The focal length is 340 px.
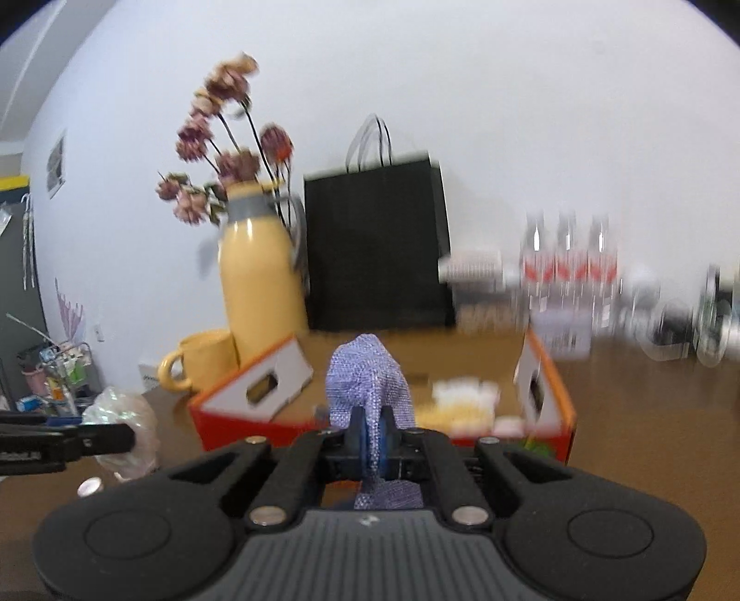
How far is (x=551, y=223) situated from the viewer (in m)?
0.549

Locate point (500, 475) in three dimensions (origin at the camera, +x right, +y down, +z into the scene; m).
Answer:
(0.030, 0.033, 0.071)

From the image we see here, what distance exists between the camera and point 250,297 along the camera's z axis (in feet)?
1.704

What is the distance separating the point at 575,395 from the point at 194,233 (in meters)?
0.982

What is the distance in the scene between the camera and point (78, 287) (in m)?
1.290

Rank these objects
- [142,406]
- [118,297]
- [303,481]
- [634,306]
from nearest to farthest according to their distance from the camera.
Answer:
[303,481]
[142,406]
[634,306]
[118,297]

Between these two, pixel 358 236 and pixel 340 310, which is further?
pixel 340 310

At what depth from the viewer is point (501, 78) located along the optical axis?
1.606 feet

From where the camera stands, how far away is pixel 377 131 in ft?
2.006

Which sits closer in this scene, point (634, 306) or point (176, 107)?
point (634, 306)

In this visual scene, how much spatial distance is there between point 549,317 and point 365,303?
317 mm

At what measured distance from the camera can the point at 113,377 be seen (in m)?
1.350

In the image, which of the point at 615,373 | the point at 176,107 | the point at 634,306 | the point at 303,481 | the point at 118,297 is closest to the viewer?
the point at 303,481

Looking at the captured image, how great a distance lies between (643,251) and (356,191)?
0.557m

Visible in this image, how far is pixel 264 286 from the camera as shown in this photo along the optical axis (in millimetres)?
519

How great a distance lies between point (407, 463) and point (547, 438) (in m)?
0.158

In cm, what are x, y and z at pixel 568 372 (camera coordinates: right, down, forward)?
(27.8, 5.5, 42.7)

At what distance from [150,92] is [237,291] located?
0.998 m

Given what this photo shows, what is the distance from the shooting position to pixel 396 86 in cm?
56.7

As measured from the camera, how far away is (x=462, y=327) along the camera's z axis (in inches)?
21.55

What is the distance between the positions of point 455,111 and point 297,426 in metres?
0.618

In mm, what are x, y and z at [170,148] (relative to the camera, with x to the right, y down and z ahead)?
(-623, -576, 822)

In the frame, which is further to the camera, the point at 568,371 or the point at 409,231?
the point at 409,231
